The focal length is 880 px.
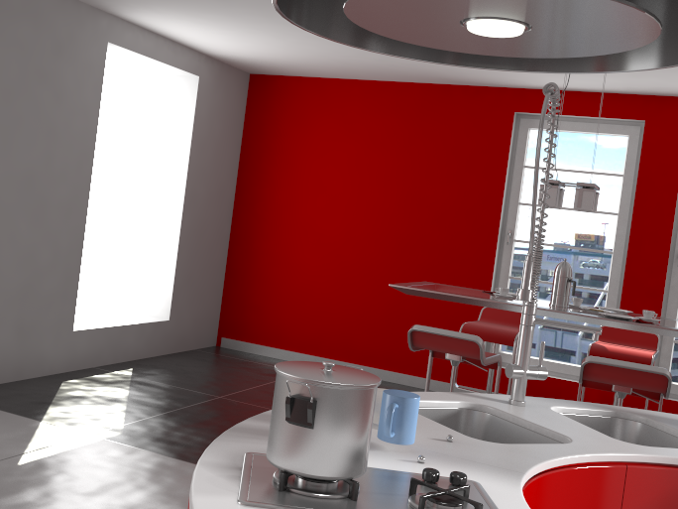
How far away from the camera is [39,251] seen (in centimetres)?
581

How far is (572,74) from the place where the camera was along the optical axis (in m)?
6.52

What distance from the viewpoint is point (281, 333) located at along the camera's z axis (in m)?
8.09

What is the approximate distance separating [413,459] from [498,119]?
5.88 meters

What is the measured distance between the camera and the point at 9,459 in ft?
13.7

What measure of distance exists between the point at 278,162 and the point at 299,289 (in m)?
1.19

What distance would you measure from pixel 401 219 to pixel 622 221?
1.78m

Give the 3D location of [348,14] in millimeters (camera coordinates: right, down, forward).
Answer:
(14, -356, 1301)

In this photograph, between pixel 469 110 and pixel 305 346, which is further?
pixel 305 346

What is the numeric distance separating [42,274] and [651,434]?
172 inches

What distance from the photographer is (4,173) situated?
540 centimetres

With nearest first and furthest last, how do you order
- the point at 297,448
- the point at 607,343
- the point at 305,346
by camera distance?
the point at 297,448 → the point at 607,343 → the point at 305,346

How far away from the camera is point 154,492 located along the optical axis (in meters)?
4.01

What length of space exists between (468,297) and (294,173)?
3307 millimetres

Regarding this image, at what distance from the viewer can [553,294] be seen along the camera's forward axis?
5282 mm

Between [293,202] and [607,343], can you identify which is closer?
[607,343]

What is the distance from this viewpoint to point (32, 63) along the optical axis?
550 cm

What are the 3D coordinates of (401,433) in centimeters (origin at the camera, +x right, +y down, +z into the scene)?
(13, 37, 186)

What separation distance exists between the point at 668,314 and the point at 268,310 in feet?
11.1

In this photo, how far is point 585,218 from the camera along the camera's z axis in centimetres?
726

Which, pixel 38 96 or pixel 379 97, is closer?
pixel 38 96

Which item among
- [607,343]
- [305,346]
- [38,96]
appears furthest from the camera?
[305,346]

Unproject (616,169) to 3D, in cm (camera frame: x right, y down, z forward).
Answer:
(220, -68, 718)
